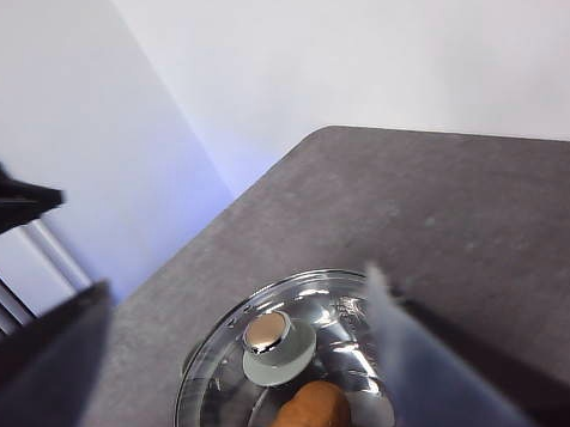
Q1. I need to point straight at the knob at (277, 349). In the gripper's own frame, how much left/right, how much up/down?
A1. 29 mm to the right, 213 mm down

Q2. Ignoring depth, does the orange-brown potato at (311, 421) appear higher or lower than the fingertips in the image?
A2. lower

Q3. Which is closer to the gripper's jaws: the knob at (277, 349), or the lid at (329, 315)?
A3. the knob

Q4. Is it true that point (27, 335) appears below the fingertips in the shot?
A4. yes

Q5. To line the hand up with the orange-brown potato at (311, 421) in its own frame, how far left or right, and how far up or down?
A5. 61 mm to the right, 288 mm down

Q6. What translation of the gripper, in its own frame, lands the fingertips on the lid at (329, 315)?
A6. 89 mm to the right, 246 mm down, 349 mm forward

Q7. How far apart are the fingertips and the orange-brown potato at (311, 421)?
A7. around 387 mm

